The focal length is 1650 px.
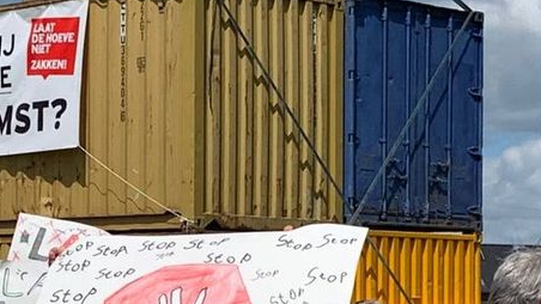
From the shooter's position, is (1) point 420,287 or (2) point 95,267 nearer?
(2) point 95,267

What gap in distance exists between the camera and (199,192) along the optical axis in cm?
1472

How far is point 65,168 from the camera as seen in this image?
15817 millimetres

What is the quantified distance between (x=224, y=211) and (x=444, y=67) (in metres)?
3.21

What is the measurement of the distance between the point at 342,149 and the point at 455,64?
6.12 feet

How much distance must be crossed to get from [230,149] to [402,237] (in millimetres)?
1997

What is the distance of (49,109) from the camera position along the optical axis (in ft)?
51.6

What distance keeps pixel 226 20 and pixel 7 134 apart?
2.65 meters

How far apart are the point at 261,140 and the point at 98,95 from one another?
5.34 feet

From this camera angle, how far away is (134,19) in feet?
50.4

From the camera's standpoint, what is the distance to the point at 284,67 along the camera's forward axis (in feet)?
51.2

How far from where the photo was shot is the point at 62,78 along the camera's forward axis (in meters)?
15.7

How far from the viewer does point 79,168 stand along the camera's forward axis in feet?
51.5

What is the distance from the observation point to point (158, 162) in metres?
15.1

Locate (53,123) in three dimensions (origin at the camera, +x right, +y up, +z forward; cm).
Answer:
(-208, 27, 1572)

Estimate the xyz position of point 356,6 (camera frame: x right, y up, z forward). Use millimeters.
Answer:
(823, 1405, 16088)

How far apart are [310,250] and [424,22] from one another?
1216cm

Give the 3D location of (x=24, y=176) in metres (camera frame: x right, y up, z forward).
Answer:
(-2.42, -0.24, 16.13)

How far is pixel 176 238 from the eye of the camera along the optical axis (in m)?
5.07

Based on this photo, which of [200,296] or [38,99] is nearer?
[200,296]
